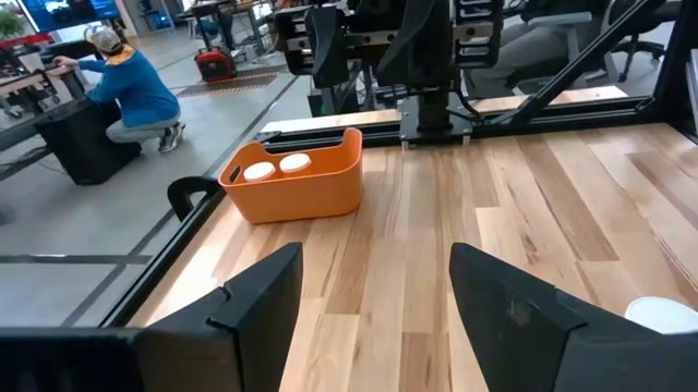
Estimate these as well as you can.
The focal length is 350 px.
* **fingertip approach offset of the round white cap at (297,161):** 42.3cm
* **the round white cap at (297,161) horizontal offset from tool tip:** left by 9.3cm
